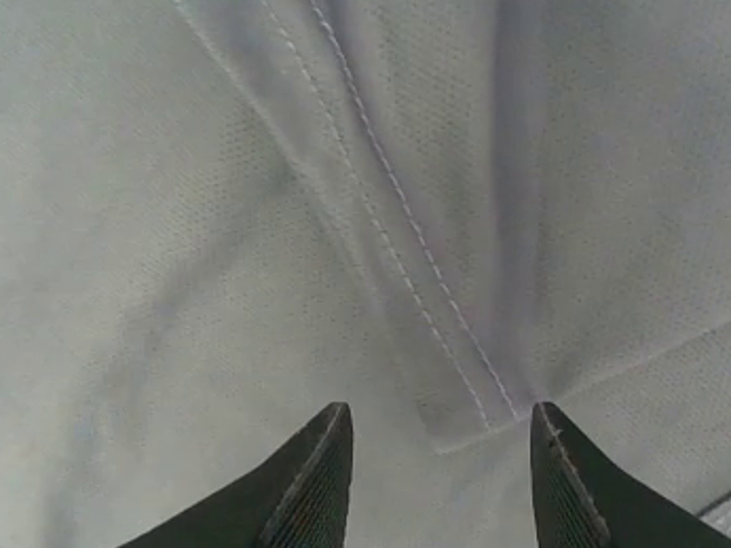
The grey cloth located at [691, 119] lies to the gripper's right.
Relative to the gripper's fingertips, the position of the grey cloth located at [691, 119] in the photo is higher.
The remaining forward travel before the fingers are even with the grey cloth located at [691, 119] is 43 mm.
